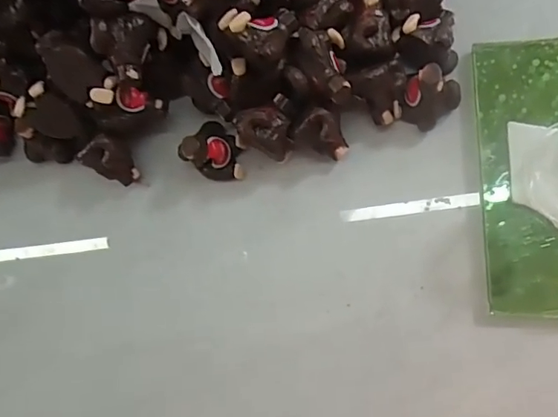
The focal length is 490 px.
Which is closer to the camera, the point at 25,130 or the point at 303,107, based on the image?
the point at 303,107

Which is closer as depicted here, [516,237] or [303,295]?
[516,237]

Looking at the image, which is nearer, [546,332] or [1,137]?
[546,332]

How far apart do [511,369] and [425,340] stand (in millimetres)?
33

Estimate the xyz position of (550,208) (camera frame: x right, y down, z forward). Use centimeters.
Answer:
(9.7, -0.1, 16.2)

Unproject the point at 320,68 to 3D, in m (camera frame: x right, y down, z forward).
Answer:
(0.015, -0.047, 0.172)

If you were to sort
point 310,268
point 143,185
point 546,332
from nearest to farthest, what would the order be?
point 546,332
point 310,268
point 143,185

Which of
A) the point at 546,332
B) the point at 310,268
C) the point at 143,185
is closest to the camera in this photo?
the point at 546,332

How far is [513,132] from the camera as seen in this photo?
16.9 cm

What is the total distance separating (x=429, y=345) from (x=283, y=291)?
0.06m

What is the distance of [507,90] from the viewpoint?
0.571 feet

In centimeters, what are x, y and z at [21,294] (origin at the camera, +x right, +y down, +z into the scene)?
(-11.5, 4.1, 24.2)

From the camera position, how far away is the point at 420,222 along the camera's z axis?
18.2 centimetres

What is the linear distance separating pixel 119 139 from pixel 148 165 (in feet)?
0.05

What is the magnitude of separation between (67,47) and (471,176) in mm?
149

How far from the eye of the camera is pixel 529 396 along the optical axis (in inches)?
6.27

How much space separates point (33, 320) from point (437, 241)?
18.8 centimetres

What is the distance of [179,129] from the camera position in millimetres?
214

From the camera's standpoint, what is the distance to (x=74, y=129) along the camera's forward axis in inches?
8.12

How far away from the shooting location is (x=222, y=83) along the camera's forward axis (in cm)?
19.7

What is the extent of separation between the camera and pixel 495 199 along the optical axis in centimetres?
17.0

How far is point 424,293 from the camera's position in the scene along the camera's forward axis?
0.18 m

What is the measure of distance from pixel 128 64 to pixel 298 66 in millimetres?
59
